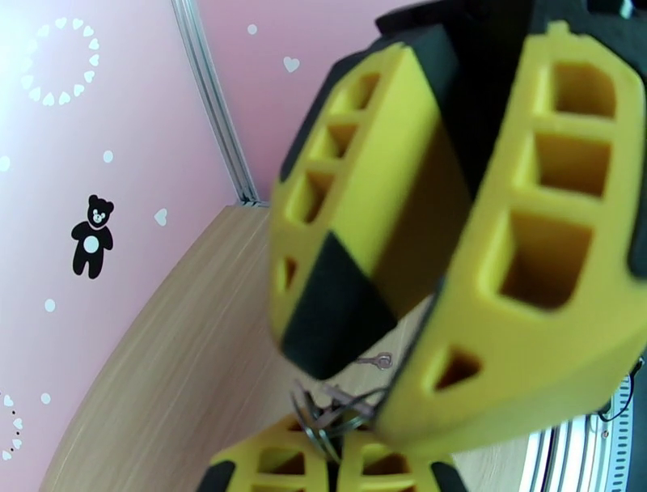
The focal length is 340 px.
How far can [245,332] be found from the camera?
1.690 feet

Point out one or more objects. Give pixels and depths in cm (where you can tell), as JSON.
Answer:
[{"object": "bench", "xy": [162, 364], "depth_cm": 49.2}, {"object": "keyring", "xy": [327, 416]}, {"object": "loose key", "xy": [375, 360], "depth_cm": 43.0}]

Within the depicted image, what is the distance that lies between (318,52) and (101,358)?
2.351 feet

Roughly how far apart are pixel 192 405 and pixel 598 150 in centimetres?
52.1

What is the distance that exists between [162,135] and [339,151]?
27.04 inches

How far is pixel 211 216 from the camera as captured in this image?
782 mm

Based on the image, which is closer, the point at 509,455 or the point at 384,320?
the point at 384,320

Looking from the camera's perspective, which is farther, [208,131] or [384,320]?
[208,131]

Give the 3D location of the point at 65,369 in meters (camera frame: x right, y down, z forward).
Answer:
(-0.484, 0.211, 0.431)

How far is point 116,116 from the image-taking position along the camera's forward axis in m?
0.502

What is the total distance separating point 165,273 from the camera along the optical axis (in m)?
0.667

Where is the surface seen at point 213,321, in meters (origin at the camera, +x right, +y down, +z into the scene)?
(-0.199, 0.116, 0.544)

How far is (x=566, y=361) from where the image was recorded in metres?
0.027

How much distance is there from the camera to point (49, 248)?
41.0 centimetres

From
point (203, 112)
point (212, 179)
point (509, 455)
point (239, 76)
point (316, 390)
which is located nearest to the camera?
point (509, 455)

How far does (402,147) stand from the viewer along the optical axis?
0.203 feet

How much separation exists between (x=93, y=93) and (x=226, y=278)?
45.1cm

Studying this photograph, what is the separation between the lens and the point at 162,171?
2.061 ft
